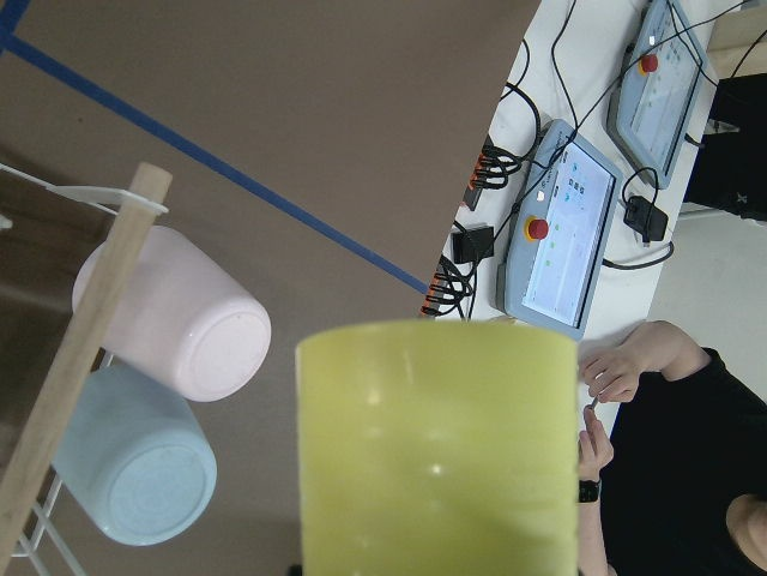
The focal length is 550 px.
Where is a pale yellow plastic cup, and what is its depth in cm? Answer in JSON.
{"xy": [438, 449], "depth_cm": 8.8}
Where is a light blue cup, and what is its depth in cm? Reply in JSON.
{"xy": [134, 459], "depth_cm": 24.7}
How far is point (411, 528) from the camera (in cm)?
8.8
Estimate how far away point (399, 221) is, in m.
0.536
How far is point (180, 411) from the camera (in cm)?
27.9
